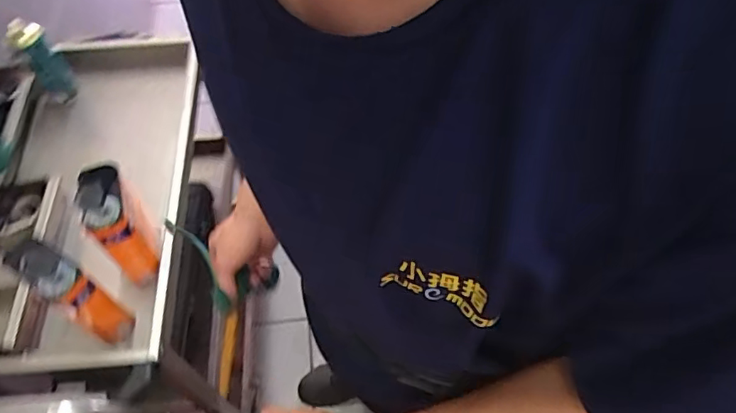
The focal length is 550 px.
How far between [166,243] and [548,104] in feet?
2.698

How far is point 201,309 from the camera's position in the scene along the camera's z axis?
3.790 ft

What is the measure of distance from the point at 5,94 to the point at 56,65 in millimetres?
143

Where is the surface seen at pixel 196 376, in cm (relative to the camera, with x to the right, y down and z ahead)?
(-34.3, 34.0, 109.7)

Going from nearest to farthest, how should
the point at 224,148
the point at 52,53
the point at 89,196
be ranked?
the point at 89,196 < the point at 52,53 < the point at 224,148

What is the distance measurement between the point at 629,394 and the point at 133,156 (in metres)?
1.083

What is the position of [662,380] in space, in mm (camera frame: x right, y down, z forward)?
(149, 88, 279)

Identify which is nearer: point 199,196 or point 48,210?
point 48,210

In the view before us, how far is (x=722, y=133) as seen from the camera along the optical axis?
0.590 feet

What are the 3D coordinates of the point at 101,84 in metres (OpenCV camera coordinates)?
(-0.568, -0.260, 1.169)

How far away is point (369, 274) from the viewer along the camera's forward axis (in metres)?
0.332

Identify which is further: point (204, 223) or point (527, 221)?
point (204, 223)

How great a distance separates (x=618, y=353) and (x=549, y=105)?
0.151 m

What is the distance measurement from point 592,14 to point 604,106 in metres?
0.033

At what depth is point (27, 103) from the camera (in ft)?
3.621

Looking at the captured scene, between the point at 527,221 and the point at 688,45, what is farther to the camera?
the point at 527,221

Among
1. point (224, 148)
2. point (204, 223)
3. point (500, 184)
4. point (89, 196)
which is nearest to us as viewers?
point (500, 184)

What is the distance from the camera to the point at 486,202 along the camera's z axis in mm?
239

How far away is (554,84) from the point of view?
20.5 centimetres

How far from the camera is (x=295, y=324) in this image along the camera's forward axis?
165.4 cm

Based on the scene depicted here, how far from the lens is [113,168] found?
0.818 metres

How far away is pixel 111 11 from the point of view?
205.1 cm

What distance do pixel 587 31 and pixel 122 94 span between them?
1173mm
